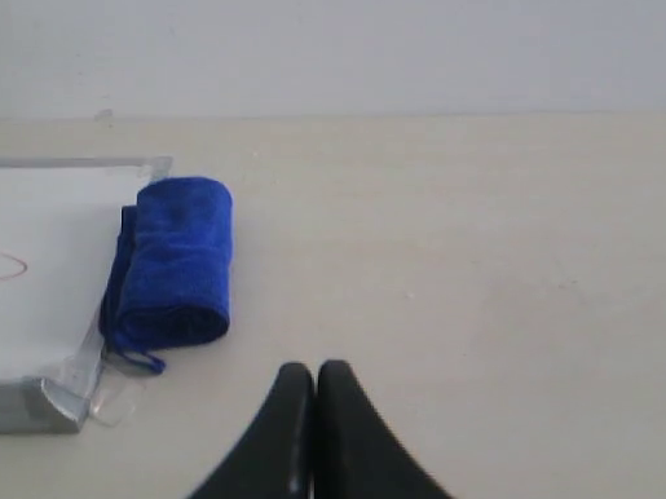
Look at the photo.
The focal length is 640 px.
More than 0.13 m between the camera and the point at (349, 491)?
no
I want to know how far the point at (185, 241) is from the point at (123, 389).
0.104 m
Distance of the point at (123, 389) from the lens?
0.364 m
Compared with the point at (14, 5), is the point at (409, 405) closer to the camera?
yes
